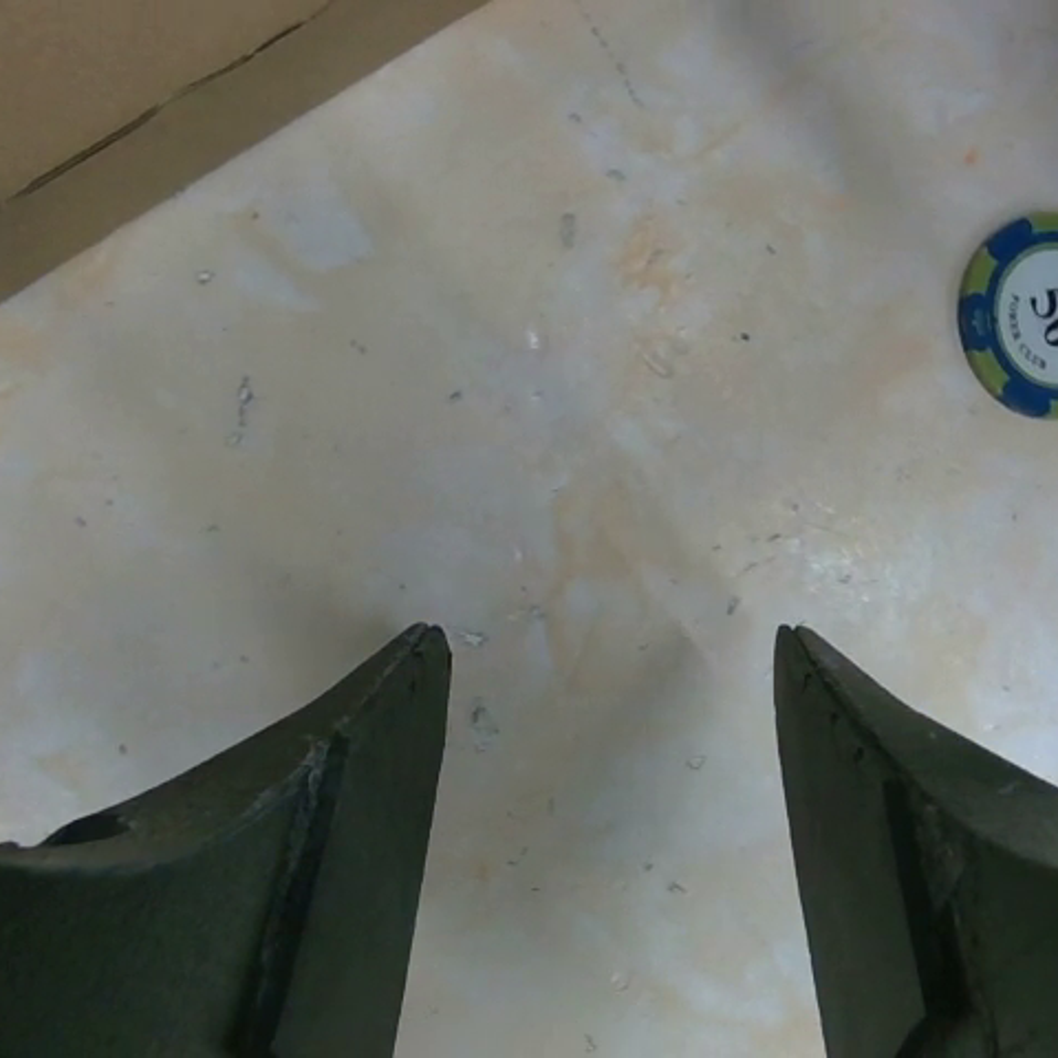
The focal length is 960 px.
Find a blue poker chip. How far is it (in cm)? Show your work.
Pixel: (1050, 318)
Edge pixels: (1050, 214), (1050, 417)
Apparent span = 417 - 214 = 203 px
Physical span ≈ 4.0 cm
Depth = focal length × physical span / apparent span = 960 × 4.0 / 203 = 18.9 cm
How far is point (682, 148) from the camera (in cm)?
16.8
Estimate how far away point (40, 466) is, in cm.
14.5
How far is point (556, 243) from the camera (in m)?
0.163
